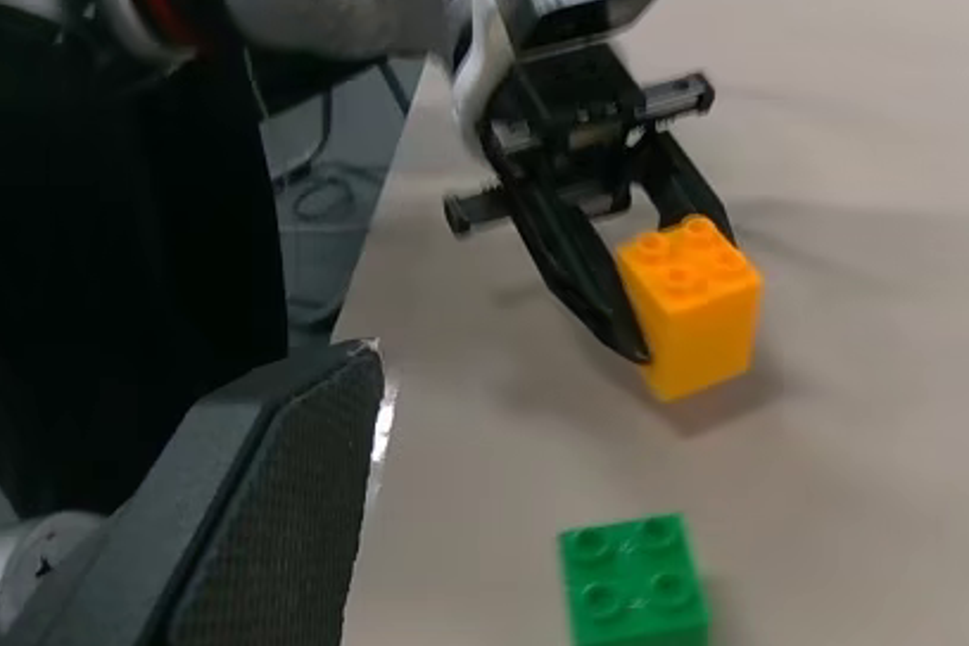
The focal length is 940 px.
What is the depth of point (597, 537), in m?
0.215
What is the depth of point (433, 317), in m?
0.338
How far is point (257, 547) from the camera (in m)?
0.068
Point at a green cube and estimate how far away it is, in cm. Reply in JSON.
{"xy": [640, 621], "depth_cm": 20.0}
